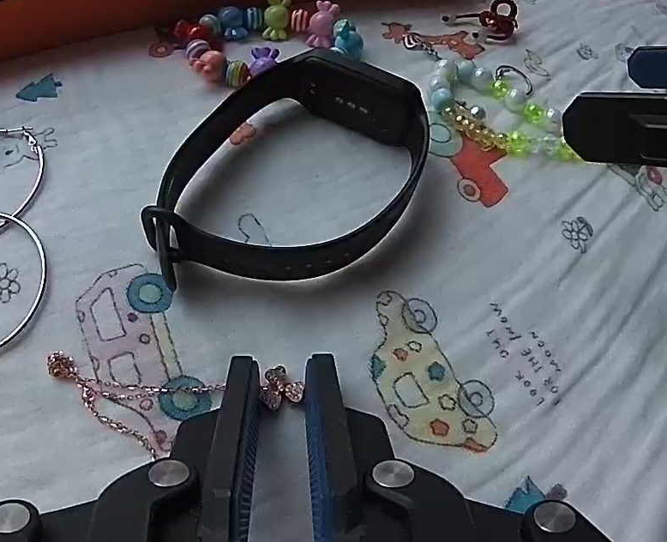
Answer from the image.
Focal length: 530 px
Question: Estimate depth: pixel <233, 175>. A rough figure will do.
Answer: It's roughly 17 cm from the lens.

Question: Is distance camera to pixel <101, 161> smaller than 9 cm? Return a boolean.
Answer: False

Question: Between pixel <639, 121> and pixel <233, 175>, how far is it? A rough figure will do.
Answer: My estimate is 12 cm.

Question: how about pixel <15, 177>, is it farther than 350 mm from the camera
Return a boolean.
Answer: False

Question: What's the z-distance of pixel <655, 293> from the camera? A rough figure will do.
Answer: The depth is 16 cm.

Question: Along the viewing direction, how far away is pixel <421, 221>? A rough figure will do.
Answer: 17 cm from the camera.

